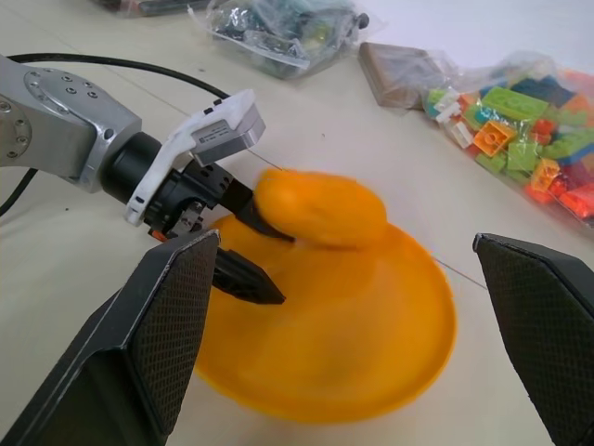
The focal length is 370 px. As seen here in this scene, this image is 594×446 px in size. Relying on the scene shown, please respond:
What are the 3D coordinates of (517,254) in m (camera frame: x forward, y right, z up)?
(0.081, 0.051, -0.007)

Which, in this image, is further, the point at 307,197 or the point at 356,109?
the point at 356,109

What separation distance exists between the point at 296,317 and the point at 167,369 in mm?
190

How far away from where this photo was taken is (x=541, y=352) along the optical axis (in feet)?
0.239

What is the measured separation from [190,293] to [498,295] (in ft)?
0.244

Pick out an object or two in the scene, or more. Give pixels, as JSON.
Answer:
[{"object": "plate", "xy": [371, 352]}]

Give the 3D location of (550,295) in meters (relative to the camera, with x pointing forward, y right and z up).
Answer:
(0.070, 0.050, -0.014)

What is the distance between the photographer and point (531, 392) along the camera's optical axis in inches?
3.01

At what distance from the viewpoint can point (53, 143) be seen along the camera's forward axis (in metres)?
0.200

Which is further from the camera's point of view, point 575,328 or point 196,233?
point 196,233

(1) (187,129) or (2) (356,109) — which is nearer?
(1) (187,129)

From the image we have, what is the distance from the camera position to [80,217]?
0.941 feet

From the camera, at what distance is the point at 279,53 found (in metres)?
0.503

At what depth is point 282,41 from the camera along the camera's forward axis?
51.2 centimetres

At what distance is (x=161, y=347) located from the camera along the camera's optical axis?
0.217 feet

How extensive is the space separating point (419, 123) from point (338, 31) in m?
0.190

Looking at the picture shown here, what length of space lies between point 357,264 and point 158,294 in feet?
0.790

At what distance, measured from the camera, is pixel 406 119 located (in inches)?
21.31
